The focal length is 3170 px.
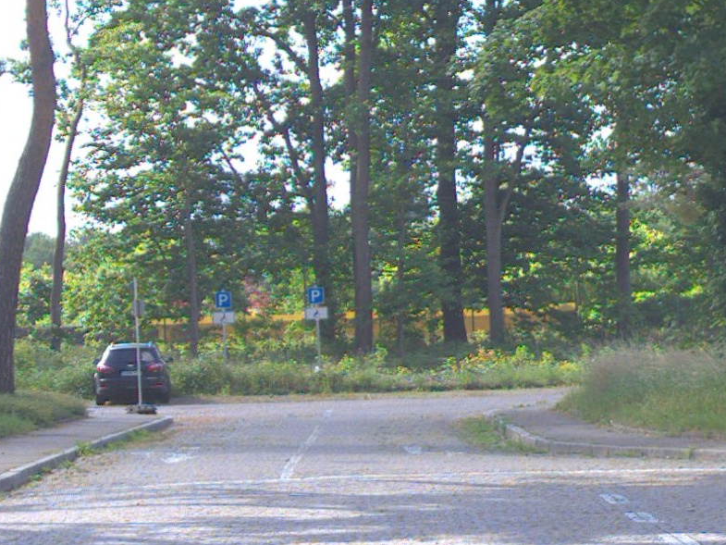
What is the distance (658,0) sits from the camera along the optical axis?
4190cm

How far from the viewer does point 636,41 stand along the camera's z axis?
43.9 m

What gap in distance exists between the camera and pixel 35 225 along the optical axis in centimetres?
5941

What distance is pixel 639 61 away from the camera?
41429mm

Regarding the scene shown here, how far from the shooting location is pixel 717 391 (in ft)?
142
